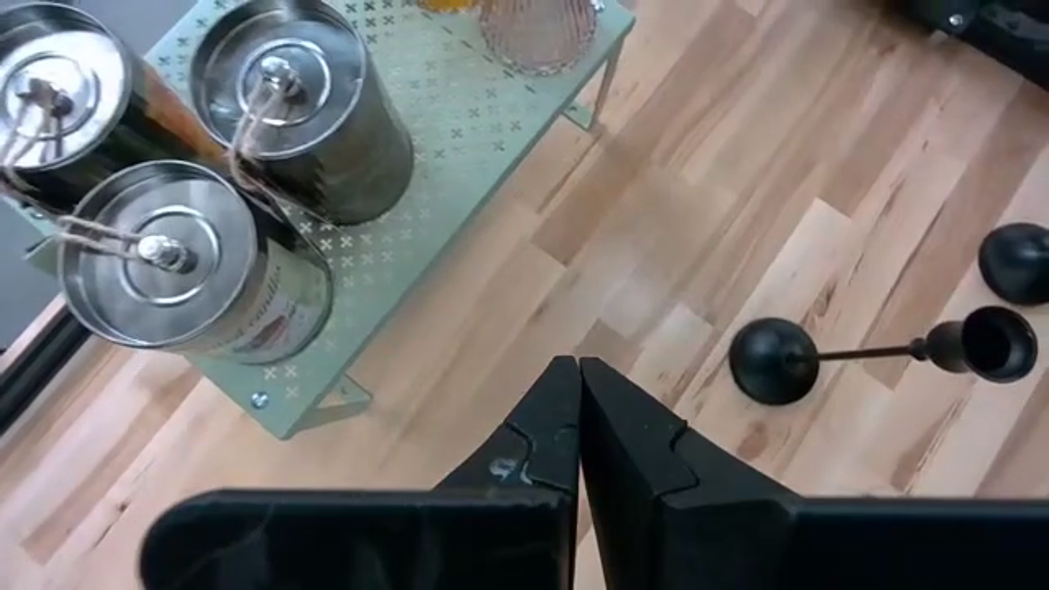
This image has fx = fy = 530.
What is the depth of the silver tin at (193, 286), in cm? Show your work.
Actual span ≈ 7.2 cm
Edge pixels: (184, 351), (210, 171)
Span in the image = √((210 - 184)² + (351 - 171)²) = 182 px
Depth = focal length × actual span / span in the image = 530 × 7.2 / 182 = 21.0 cm
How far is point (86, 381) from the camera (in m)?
0.417
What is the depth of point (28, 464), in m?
0.406
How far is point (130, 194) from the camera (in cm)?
20.8
